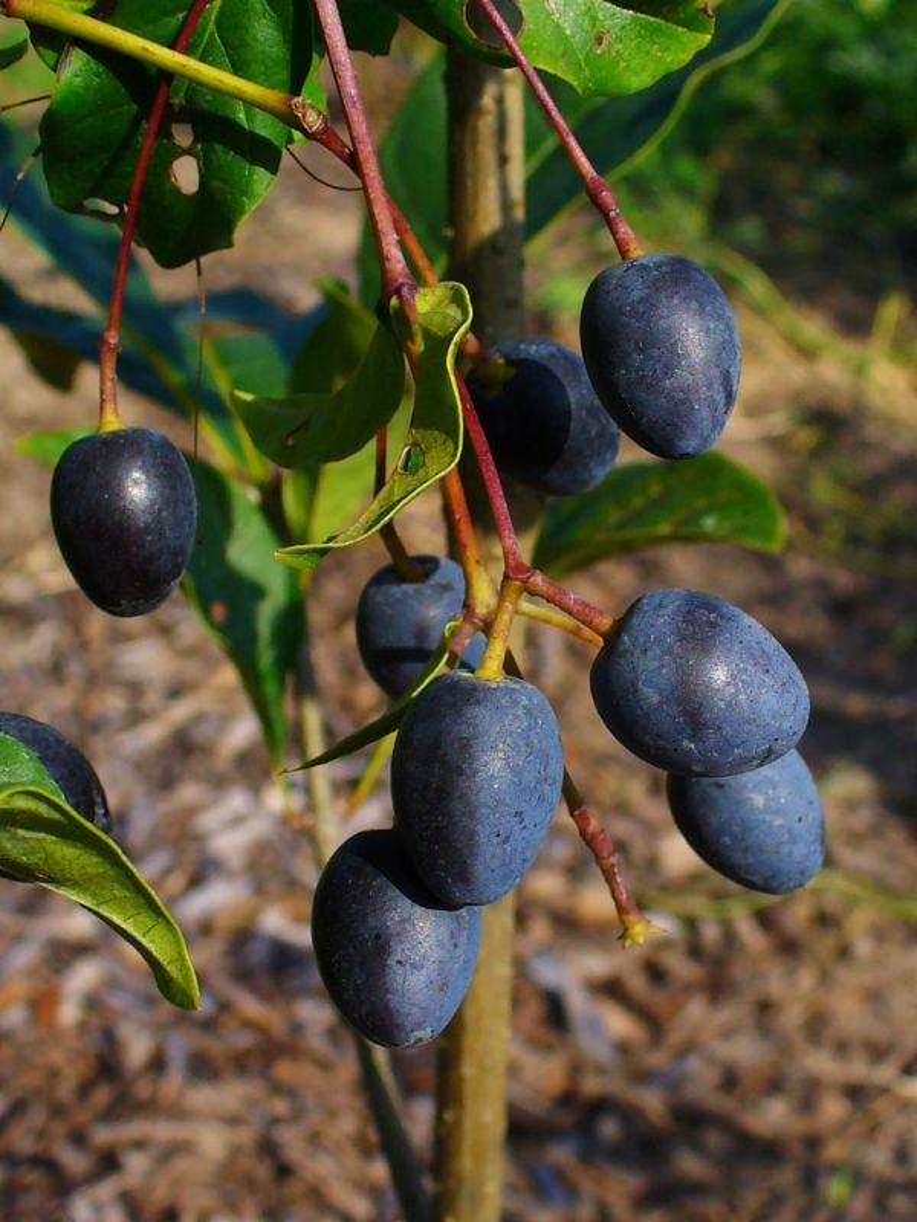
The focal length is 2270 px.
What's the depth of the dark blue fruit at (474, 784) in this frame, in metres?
~0.150 m
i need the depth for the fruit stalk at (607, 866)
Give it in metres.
~0.163 m
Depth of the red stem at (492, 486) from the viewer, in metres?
~0.155 m
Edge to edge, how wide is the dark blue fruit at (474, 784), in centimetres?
~1.1 cm
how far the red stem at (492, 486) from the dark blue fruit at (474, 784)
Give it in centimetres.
~2.1 cm
